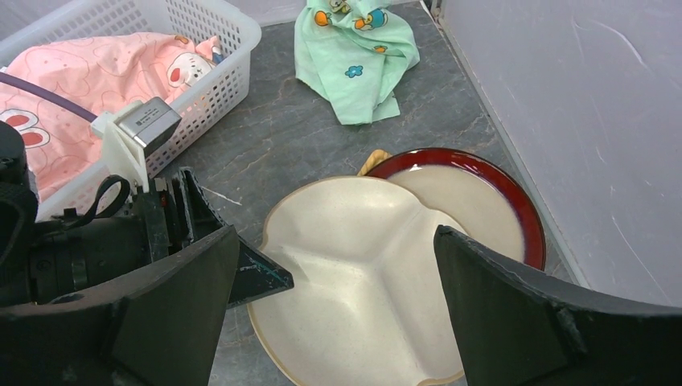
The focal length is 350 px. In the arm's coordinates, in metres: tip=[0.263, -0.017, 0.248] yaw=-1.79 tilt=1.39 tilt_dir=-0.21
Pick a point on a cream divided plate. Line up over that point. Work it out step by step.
Cream divided plate: pixel (354, 330)
Where the gripper would land: (346, 308)
Gap right in the picture ≈ 0.007 m
Gap up in the picture ≈ -0.018 m
Picture right, in the arm's axes = (cos(yaw), sin(yaw)) = (cos(-1.79), sin(-1.79)) = (-0.217, -0.976)
Picture up, in the arm's axes = (-sin(yaw), cos(yaw)) = (0.976, -0.217)
Move = gap right * picture right + gap up * picture up = 0.007 * (-0.217, -0.976) + (-0.018) * (0.976, -0.217) = (-0.019, -0.003) m
Target = tip + move = (0.263, -0.017) + (-0.019, -0.003) = (0.244, -0.020) m
Length of the move = sqrt((-0.019)^2 + (-0.003)^2) = 0.019 m
Lined up already (within 0.02 m)? 0.019 < 0.02, so yes
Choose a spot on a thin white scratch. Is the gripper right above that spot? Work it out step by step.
Thin white scratch: pixel (612, 215)
Where the gripper would land: (346, 308)
Gap right in the picture ≈ 0.279 m
Gap up in the picture ≈ 0.097 m
Picture right, in the arm's axes = (cos(yaw), sin(yaw)) = (cos(-1.79), sin(-1.79)) = (-0.217, -0.976)
Picture up, in the arm's axes = (-sin(yaw), cos(yaw)) = (0.976, -0.217)
Move = gap right * picture right + gap up * picture up = 0.279 * (-0.217, -0.976) + 0.097 * (0.976, -0.217) = (0.034, -0.293) m
Target = tip + move = (0.263, -0.017) + (0.034, -0.293) = (0.297, -0.310) m
Length of the move = sqrt(0.034^2 + (-0.293)^2) = 0.295 m
Lined up (within 0.02 m)? 0.295 >= 0.02, so no
